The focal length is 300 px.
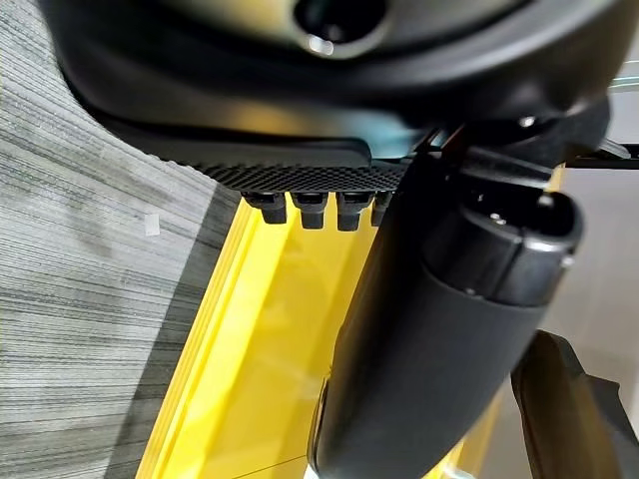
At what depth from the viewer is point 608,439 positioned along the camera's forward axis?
12.9cm

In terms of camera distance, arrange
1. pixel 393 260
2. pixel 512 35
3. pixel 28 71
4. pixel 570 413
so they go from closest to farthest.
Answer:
1. pixel 512 35
2. pixel 393 260
3. pixel 570 413
4. pixel 28 71

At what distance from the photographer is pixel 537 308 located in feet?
0.208

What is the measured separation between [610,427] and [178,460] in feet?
1.926

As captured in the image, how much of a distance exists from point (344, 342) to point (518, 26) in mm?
80

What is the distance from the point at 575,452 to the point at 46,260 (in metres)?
0.659

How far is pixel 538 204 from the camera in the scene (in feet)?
0.200

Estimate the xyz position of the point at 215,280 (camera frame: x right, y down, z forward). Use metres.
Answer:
(-0.214, 0.048, 0.541)

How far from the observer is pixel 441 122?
54 millimetres

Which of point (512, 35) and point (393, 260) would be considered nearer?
point (512, 35)

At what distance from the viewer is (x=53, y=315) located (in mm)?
492

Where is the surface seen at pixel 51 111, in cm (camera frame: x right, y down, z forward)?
(-41.6, -21.1, 43.5)

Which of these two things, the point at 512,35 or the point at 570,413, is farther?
the point at 570,413

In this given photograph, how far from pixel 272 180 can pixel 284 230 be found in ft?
1.567

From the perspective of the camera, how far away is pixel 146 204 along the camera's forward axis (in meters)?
0.563

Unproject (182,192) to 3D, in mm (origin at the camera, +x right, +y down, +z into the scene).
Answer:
(-306, -125, 607)

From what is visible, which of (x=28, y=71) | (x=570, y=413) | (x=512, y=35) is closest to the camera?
(x=512, y=35)

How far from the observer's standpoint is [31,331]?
0.475 m

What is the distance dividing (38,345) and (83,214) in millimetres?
225

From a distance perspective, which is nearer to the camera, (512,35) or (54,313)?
(512,35)

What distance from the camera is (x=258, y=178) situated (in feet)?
0.317

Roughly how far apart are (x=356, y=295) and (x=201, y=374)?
51.5 cm

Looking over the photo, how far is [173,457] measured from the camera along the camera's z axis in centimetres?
48.9
